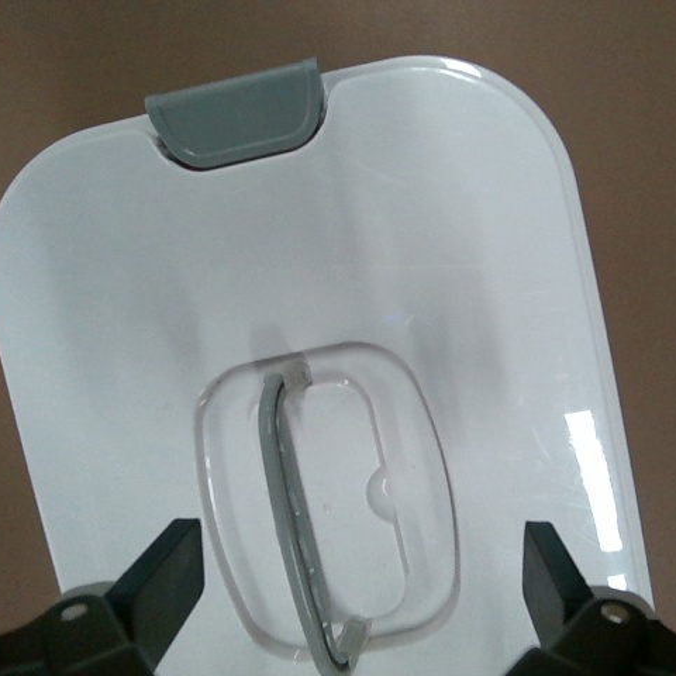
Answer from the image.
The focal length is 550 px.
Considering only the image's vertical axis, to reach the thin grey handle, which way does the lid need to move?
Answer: down
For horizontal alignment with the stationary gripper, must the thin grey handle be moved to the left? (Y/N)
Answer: N
